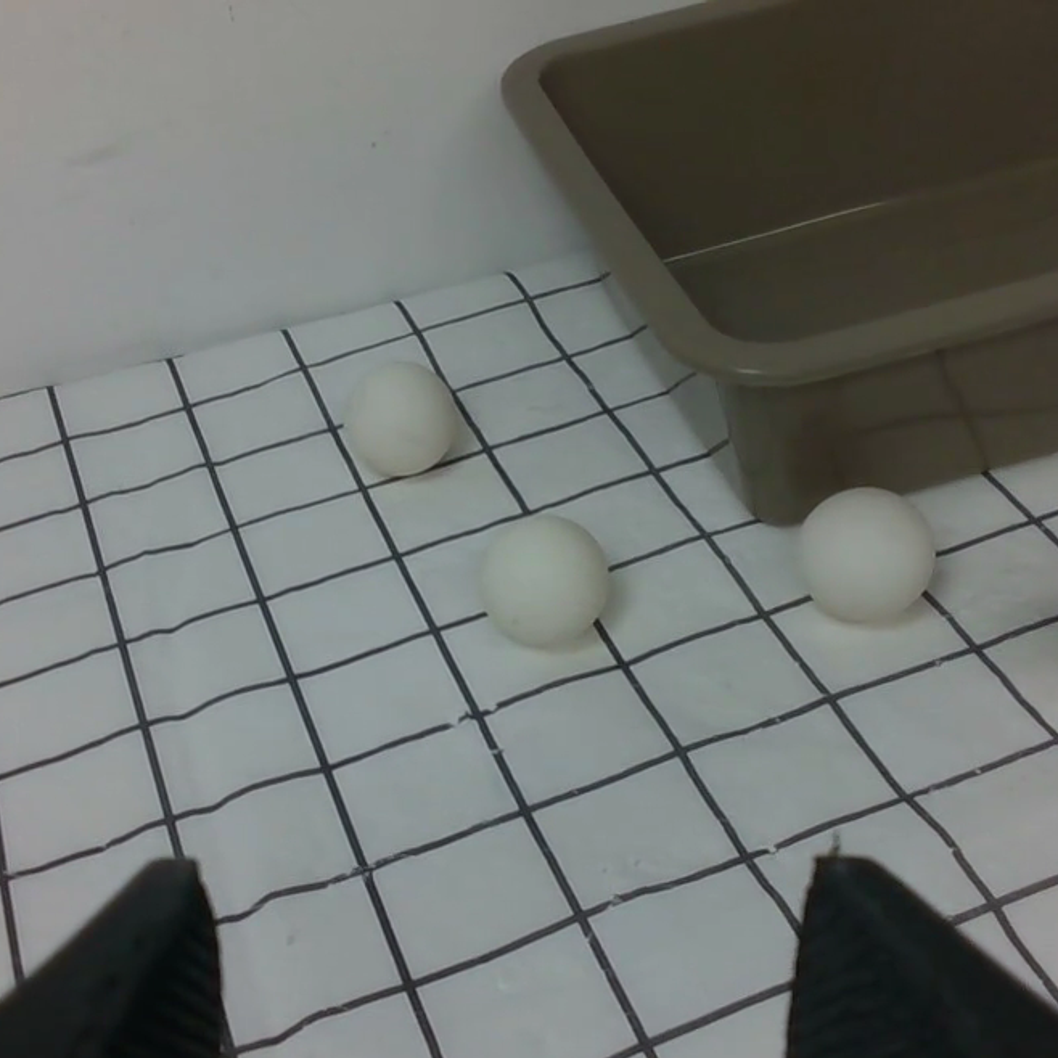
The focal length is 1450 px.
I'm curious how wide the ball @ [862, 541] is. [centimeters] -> 3.9 cm.
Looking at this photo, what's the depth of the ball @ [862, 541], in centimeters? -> 43.1 cm.
